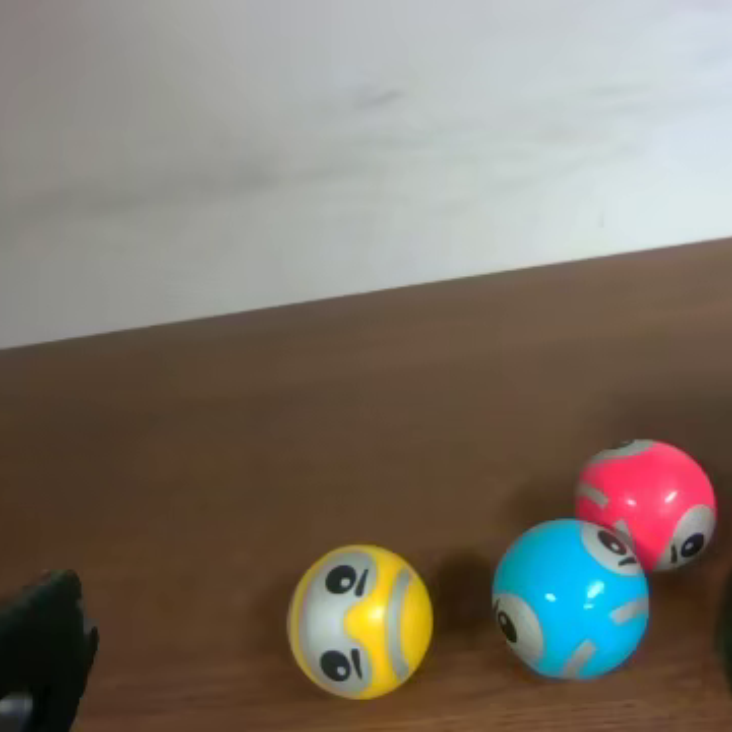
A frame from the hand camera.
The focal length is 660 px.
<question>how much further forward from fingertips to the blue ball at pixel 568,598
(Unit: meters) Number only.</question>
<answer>0.103</answer>
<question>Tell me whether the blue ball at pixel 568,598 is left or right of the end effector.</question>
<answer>right</answer>
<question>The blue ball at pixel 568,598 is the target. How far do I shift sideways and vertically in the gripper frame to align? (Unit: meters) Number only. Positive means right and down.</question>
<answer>[0.056, 0.104]</answer>
